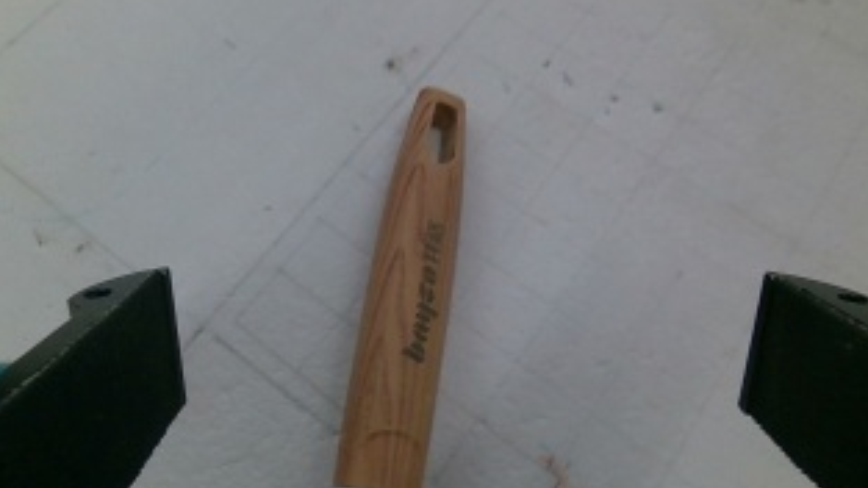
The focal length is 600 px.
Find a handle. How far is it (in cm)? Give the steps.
Location: (409, 292)
Edge pixels: (367, 295), (446, 307)
Apparent size = √((446 − 367)² + (307 − 295)²) = 80 px
Physical size ≈ 2.1 cm
Depth = focal length × physical size ÷ apparent size = 600 × 2.1 ÷ 80 = 15.8 cm
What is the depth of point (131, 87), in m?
0.201
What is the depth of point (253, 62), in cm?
20.4
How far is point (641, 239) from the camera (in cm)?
18.0
